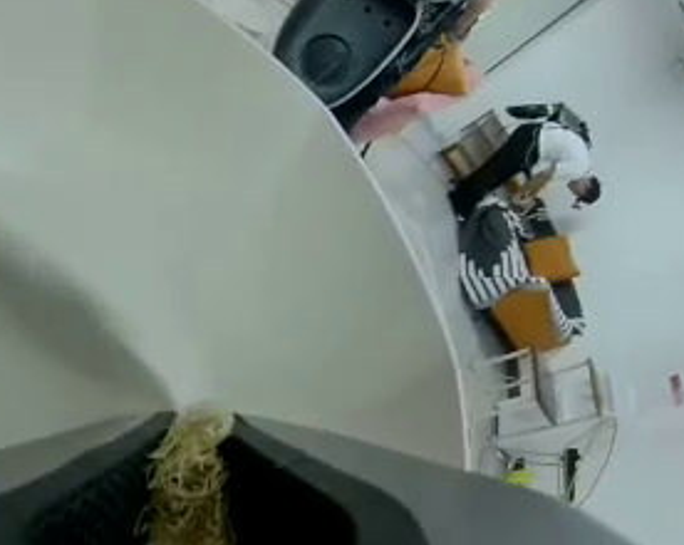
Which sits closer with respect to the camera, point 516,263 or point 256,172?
point 256,172

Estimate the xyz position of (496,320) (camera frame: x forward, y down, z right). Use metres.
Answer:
(2.825, 0.349, 1.122)

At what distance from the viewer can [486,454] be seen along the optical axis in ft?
7.373

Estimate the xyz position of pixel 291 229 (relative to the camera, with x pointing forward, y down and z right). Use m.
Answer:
(0.174, -0.020, -0.023)

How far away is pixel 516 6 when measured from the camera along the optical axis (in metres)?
3.357

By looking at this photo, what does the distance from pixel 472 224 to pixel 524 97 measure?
182.2 centimetres

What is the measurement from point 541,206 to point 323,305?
4103mm

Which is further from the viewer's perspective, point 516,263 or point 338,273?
point 516,263

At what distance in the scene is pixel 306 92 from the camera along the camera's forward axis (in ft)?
0.528

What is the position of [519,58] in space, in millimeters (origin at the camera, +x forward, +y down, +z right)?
(3701, -2133, 1992)

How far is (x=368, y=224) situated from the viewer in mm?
175

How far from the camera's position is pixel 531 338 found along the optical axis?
9.403 feet

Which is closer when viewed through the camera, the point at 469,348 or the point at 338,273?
the point at 338,273

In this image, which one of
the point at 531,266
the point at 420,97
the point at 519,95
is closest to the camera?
the point at 420,97

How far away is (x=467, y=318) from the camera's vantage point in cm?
272.1

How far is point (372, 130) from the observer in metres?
1.786

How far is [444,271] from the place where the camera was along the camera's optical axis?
2736 mm

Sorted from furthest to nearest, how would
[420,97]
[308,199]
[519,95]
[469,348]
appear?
[519,95]
[469,348]
[420,97]
[308,199]

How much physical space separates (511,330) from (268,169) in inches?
118.70

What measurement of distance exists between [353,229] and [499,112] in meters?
4.498

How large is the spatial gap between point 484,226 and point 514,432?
152.0 centimetres

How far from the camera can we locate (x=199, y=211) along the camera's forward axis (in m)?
0.166

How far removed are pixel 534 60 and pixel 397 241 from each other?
180.26 inches
